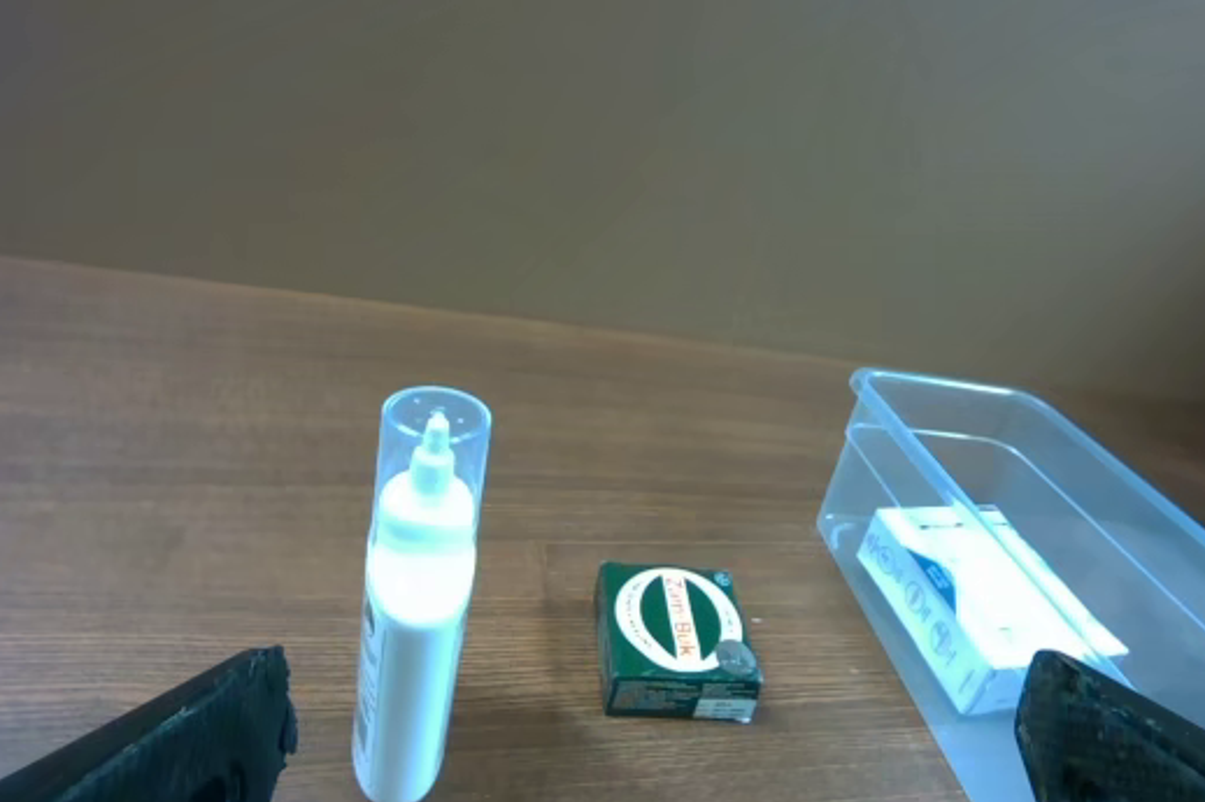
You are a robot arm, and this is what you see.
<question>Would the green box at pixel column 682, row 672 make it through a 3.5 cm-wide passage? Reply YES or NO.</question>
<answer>NO</answer>
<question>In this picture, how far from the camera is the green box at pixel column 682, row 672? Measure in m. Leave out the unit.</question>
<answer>0.299</answer>
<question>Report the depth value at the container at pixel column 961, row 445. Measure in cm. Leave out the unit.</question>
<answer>44.9</answer>
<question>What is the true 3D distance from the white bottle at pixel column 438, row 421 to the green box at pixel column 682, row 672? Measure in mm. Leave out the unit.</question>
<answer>154</answer>
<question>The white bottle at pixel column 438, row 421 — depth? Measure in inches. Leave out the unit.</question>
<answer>8.0</answer>
